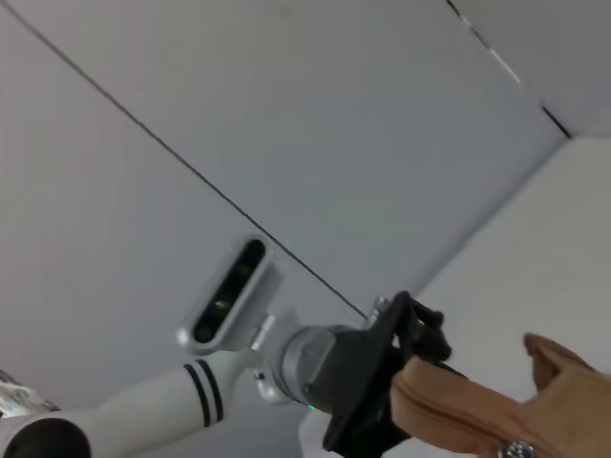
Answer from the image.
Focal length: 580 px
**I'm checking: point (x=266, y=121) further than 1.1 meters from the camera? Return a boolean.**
false

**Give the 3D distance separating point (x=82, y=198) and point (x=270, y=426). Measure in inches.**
about 16.9 inches

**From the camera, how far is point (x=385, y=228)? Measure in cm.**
about 84.7 centimeters

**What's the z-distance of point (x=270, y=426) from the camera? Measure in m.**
about 0.881 meters

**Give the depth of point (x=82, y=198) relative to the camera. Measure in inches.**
about 29.9 inches

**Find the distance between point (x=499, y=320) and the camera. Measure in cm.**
about 67.7 centimeters

